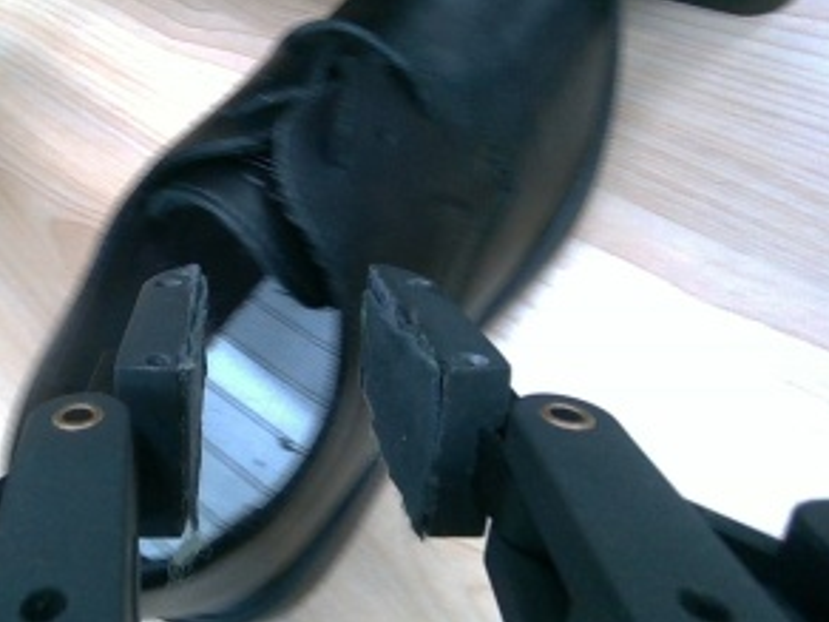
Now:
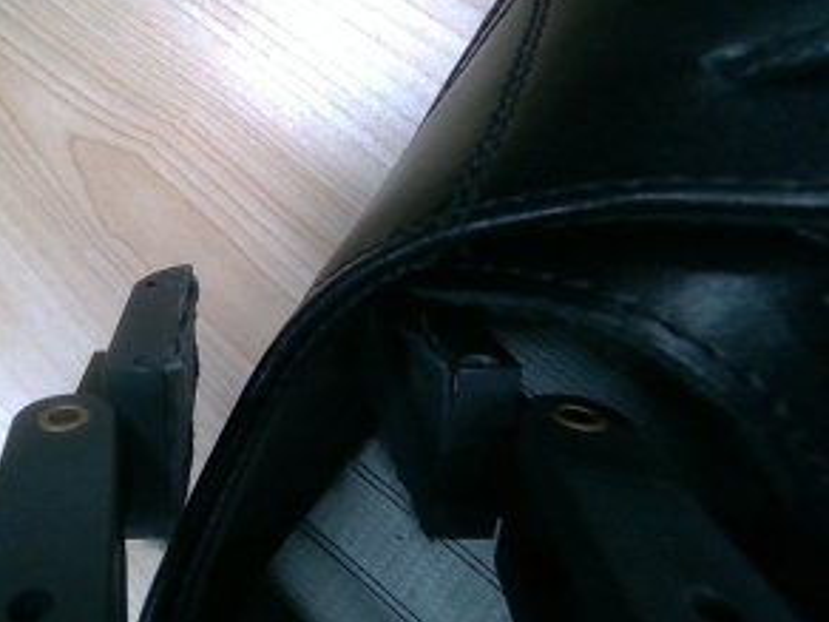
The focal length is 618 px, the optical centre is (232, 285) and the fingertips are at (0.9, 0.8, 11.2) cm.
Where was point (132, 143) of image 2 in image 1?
[90, 221]
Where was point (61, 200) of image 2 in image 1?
[44, 259]
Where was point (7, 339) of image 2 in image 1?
[3, 351]
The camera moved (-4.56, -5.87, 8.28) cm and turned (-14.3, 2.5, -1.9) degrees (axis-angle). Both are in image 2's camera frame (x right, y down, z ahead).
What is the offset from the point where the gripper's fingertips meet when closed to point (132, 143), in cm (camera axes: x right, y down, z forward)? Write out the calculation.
In image 1: (90, 221)
Lens distortion: small
Corrected for the turn = (90, 221) rotated by (14.3, -2.5, 1.9) degrees = (57, 50)
Parallax in y = 50 - 143 = -93 px
Pixels from centre = 50 - 285 = -235 px
Depth = (focal length · move down - pixels from centre · move ahead) / parallax = (618 · (-5.87) - (-235) · 8.28) / (-93) = (-3627.66 - (-1945.8)) / (-93) = -1681.86 / (-93) = 18.1 cm
Right of the camera = (x - centre x) · depth / focal length = (132 - 232) · 18.1 / 618 = -2.9 cm
Down from the camera = (y - centre y) · depth / focal length = (143 - 285) · 18.1 / 618 = -4.2 cm
From the fingertips = (right, down, depth) - fingertips = (-2.9, -4.2, 18.1) - (0.9, 0.8, 11.2) = (-3.8, -5.0, 6.9) cm
Between the fingers? no
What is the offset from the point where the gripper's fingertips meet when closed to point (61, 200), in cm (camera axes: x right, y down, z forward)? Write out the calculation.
In image 1: (44, 259)
Lens distortion: small
Corrected for the turn = (44, 259) rotated by (14.3, -2.5, 1.9) degrees = (8, 91)
Parallax in y = 91 - 200 = -109 px
Pixels from centre = 91 - 285 = -194 px
Depth = (focal length · move down - pixels from centre · move ahead) / parallax = (618 · (-5.87) - (-194) · 8.28) / (-109) = (-3627.66 - (-1606.32)) / (-109) = -2021.34 / (-109) = 18.5 cm
Right of the camera = (x - centre x) · depth / focal length = (61 - 232) · 18.5 / 618 = -5.1 cm
Down from the camera = (y - centre y) · depth / focal length = (200 - 285) · 18.5 / 618 = -2.5 cm
From the fingertips = (right, down, depth) - fingertips = (-5.1, -2.5, 18.5) - (0.9, 0.8, 11.2) = (-6.0, -3.3, 7.3) cm
Between the fingers? no
